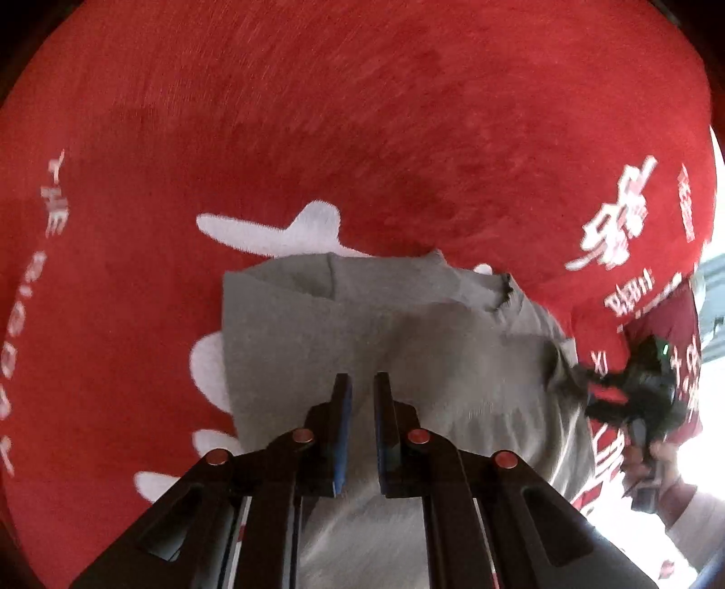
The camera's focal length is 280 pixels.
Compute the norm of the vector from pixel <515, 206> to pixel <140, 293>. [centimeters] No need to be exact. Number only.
31

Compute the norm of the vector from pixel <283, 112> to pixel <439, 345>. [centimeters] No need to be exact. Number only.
19

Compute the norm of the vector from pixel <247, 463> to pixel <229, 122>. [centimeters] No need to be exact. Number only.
17

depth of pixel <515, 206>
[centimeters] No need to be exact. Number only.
21

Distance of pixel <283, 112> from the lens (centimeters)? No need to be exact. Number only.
12

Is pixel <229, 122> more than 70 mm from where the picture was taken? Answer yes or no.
Yes

